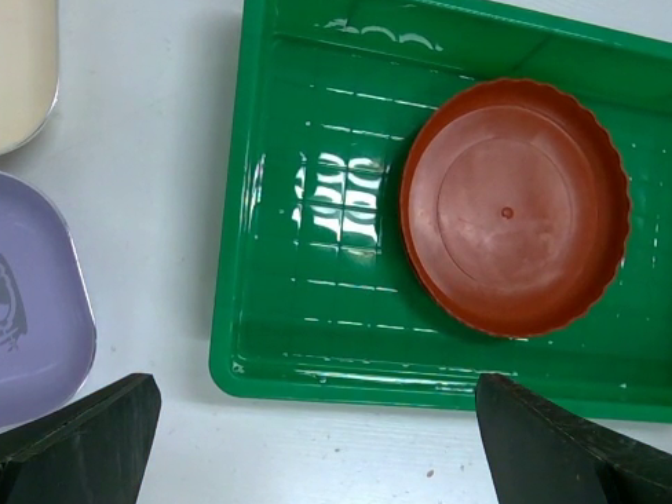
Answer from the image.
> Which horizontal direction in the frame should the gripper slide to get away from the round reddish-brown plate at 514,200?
Left.
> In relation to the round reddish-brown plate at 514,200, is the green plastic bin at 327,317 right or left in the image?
Left.
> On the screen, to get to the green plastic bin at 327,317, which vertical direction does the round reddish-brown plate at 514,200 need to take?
Down.
